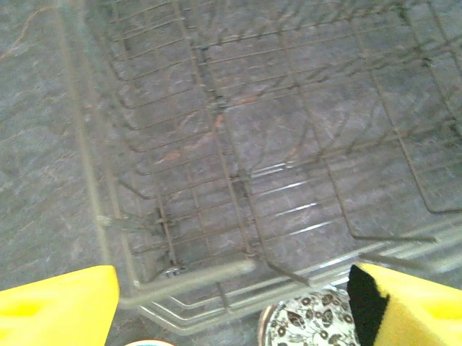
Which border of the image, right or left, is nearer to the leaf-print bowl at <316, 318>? right
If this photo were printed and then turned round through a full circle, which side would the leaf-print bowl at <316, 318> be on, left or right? right
